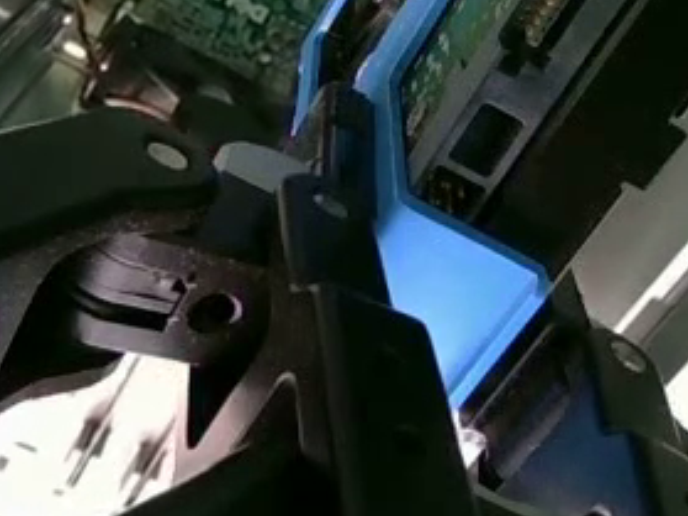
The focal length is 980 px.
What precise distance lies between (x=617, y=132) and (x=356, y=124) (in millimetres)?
40

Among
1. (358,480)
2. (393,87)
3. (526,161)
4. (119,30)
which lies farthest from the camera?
(119,30)

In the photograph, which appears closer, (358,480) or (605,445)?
(358,480)

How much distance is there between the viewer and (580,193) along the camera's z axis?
137 mm

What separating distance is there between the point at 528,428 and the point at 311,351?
4.7 centimetres

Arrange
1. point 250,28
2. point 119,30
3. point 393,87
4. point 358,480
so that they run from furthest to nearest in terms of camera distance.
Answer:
1. point 250,28
2. point 119,30
3. point 393,87
4. point 358,480

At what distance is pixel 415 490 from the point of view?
79 mm

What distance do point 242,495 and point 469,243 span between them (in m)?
0.06

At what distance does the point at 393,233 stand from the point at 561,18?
36mm

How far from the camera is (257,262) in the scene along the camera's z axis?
111mm

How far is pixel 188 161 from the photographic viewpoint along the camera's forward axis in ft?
0.37

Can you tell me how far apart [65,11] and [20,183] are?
0.36 metres

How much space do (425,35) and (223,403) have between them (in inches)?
3.05

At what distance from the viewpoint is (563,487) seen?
0.376ft

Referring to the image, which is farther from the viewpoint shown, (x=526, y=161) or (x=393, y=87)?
(x=393, y=87)

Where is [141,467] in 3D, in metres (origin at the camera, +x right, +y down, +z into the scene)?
(-0.121, 0.126, 0.588)

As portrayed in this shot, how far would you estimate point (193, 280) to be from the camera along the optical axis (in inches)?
4.32

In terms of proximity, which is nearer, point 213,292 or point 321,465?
point 321,465

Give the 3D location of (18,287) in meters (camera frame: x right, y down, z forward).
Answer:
(-0.031, 0.003, 0.092)

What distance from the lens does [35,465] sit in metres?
0.60

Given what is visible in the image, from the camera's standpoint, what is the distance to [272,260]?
0.367ft

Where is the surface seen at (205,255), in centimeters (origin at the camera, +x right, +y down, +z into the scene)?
(-1.5, 0.0, 10.9)

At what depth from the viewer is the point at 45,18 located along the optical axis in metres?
0.40
